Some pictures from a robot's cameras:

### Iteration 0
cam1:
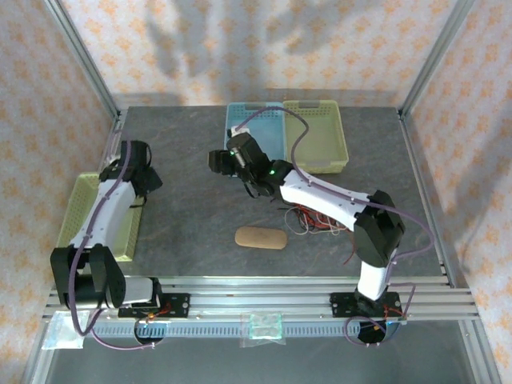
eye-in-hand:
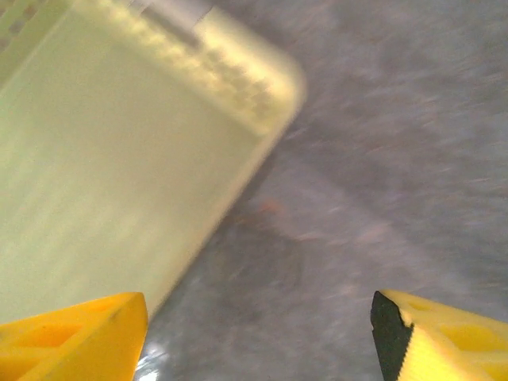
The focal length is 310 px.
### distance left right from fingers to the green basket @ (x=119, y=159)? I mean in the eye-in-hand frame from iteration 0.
Left: 4.0 inches


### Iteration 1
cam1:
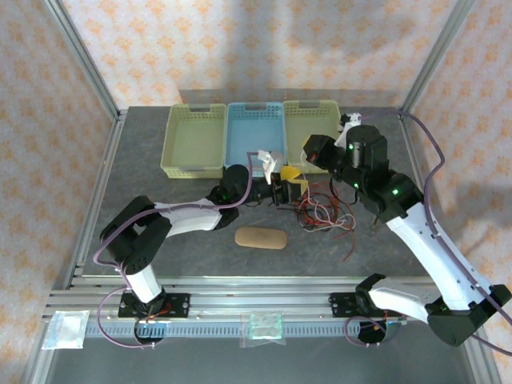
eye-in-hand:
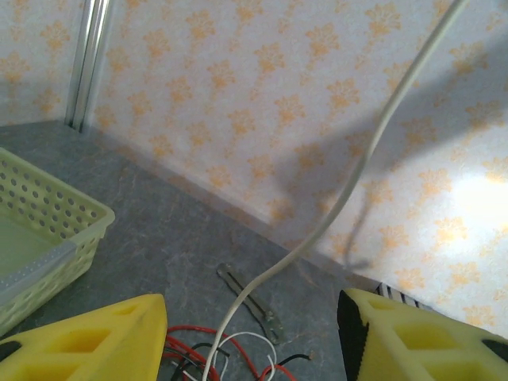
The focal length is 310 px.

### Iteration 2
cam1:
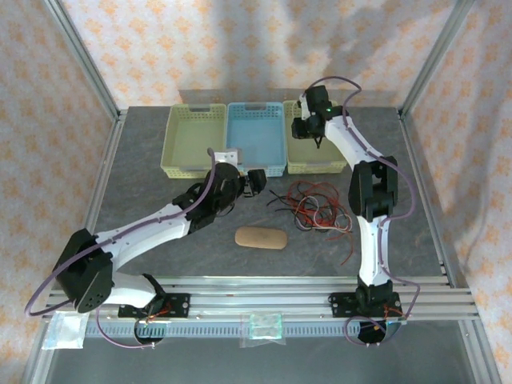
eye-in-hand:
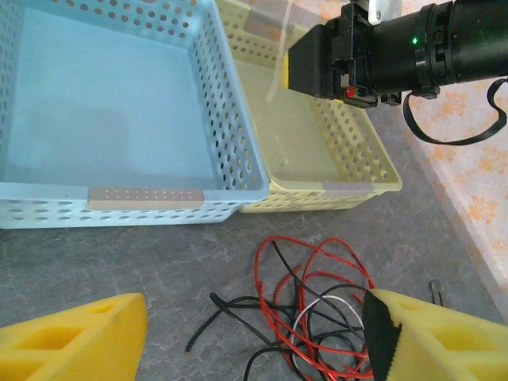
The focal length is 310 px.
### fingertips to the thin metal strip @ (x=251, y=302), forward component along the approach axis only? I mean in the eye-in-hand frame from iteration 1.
~9.5 inches

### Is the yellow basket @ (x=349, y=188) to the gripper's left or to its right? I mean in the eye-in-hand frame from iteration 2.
Right

